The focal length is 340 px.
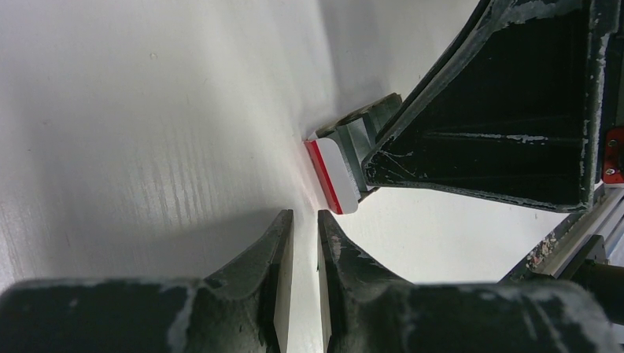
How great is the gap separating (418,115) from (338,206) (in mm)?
59

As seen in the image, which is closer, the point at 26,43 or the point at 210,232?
the point at 26,43

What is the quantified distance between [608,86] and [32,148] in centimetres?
16.3

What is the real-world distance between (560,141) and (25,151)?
0.516 ft

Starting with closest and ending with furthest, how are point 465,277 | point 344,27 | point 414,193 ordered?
point 344,27 < point 414,193 < point 465,277

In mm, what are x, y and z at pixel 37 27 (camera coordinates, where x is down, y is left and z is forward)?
(-45, 82, 100)

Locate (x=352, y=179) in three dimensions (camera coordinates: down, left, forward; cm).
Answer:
(0.1, -1.9, 16.4)

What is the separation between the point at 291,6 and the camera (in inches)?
6.25

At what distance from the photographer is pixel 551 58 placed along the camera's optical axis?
0.307 feet

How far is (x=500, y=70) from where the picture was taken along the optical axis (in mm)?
102

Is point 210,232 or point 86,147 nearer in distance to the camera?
point 86,147

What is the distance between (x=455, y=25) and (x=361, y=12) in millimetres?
104

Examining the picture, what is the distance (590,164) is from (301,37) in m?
0.124

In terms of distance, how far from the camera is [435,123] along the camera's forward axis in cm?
12.4

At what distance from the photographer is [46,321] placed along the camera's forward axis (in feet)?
0.101

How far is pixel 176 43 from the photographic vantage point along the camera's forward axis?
0.125m

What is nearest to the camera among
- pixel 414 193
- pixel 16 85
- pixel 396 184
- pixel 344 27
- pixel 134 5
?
pixel 16 85

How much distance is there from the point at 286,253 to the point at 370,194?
0.091m

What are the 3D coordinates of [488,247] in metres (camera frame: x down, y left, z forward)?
(0.057, -0.142, 0.273)

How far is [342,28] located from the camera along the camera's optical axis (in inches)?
7.05

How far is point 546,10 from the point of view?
0.287ft

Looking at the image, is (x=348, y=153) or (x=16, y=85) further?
(x=348, y=153)

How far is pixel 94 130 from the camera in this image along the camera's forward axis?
0.355ft
